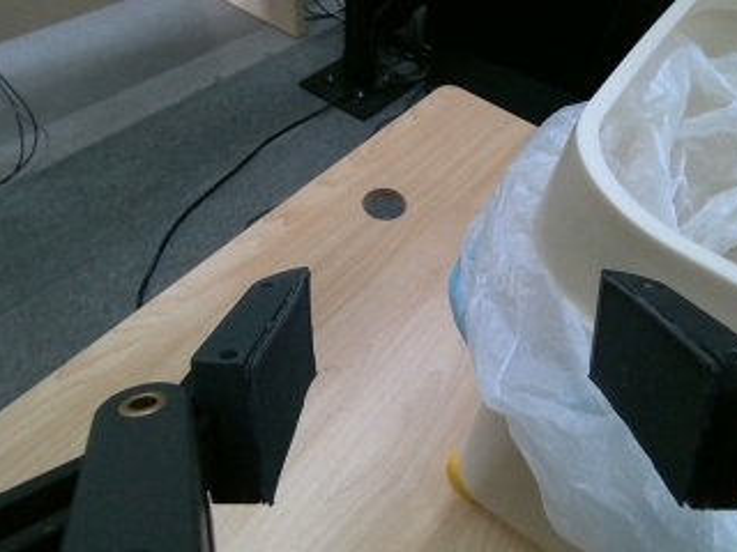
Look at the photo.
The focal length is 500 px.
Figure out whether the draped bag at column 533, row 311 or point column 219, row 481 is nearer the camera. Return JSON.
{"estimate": "point column 219, row 481"}
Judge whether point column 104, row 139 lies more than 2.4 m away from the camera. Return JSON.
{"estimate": false}
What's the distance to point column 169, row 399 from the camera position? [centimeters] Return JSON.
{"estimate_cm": 7.0}
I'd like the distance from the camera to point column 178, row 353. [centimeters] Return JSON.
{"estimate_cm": 45.1}
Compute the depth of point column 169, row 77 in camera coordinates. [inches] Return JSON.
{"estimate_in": 70.4}
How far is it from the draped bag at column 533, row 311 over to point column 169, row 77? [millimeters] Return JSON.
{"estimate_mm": 1937}
